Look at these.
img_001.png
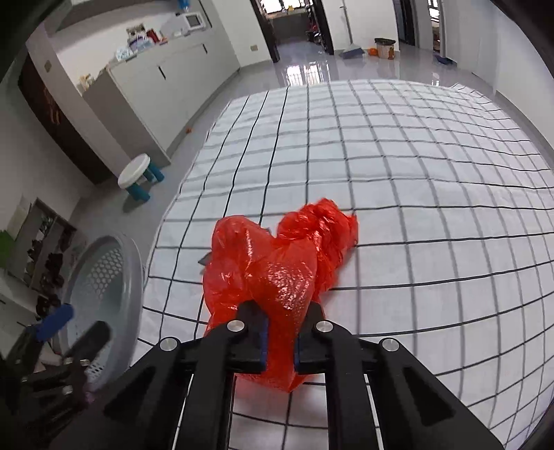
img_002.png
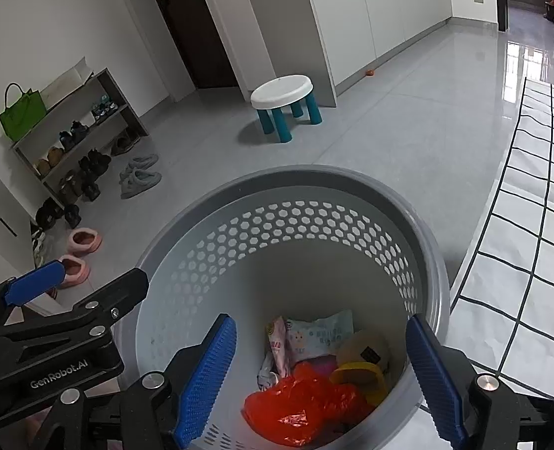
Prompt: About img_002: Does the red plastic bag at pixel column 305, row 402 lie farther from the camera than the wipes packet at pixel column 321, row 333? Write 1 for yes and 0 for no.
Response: 0

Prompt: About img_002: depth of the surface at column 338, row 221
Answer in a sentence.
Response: In camera coordinates, the surface at column 338, row 221 has a depth of 29.8 cm.

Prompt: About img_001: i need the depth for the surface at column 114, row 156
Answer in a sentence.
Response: The z-distance from the camera to the surface at column 114, row 156 is 118.4 cm.

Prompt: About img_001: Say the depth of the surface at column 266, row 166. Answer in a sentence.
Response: The estimated depth of the surface at column 266, row 166 from the camera is 26.4 cm.

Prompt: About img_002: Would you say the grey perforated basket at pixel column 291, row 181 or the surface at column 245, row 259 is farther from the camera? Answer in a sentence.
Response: Comparing how far the grey perforated basket at pixel column 291, row 181 and the surface at column 245, row 259 are from the camera, the farther is the surface at column 245, row 259.

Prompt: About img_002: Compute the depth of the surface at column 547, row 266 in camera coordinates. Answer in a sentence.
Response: The estimated depth of the surface at column 547, row 266 from the camera is 15.4 cm.

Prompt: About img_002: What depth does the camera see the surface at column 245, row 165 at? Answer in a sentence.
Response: The depth of the surface at column 245, row 165 is 121.5 cm.

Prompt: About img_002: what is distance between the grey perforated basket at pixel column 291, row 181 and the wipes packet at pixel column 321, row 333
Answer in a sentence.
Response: The grey perforated basket at pixel column 291, row 181 and the wipes packet at pixel column 321, row 333 sit about 21.9 cm from each other.

